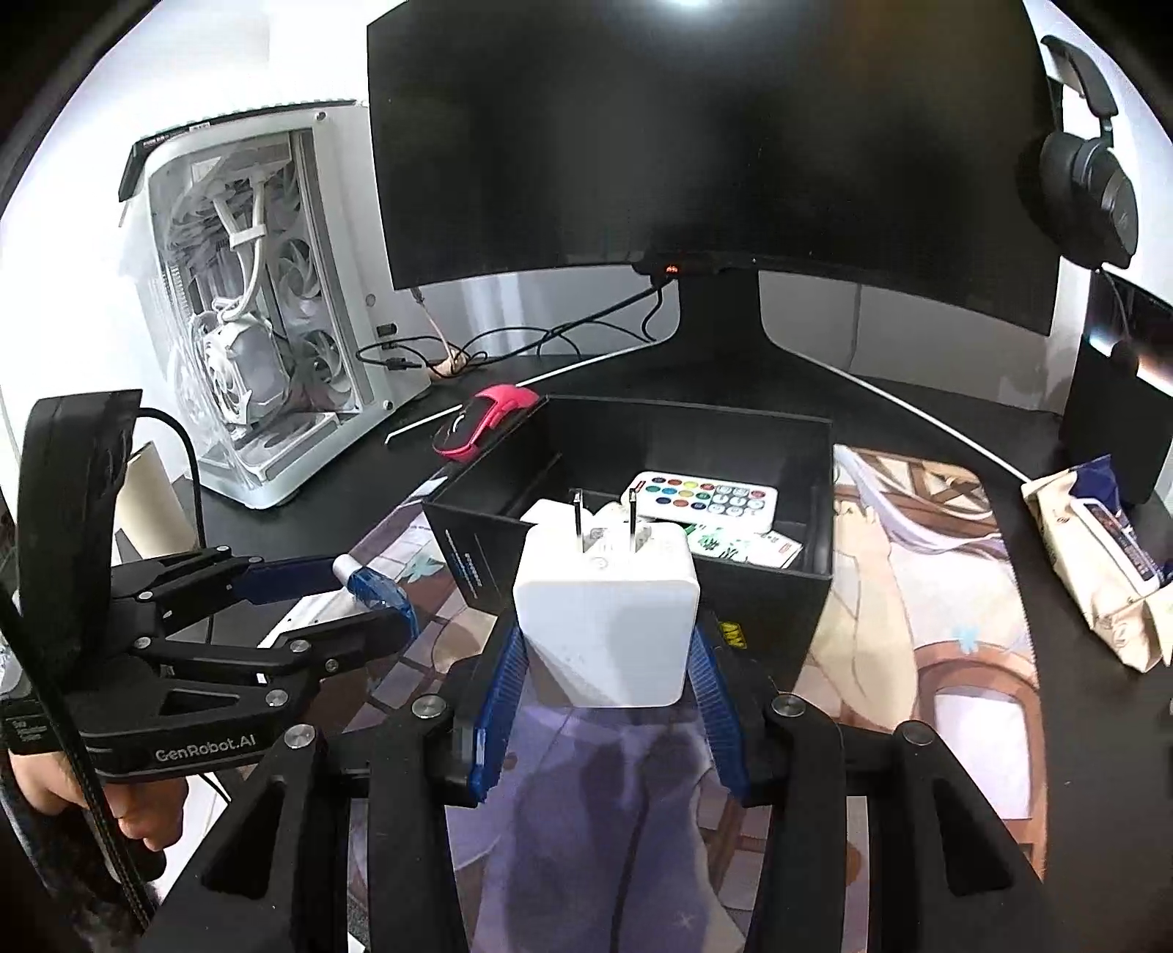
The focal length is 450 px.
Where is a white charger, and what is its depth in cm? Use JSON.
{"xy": [605, 600], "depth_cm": 10.0}
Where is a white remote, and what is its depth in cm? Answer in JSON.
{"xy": [678, 498], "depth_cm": 24.8}
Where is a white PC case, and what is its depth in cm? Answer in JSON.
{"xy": [299, 289], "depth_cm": 38.4}
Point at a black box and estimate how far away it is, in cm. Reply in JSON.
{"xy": [568, 445], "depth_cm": 28.7}
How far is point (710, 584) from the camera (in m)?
0.151
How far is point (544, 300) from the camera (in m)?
0.593
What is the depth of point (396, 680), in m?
0.201
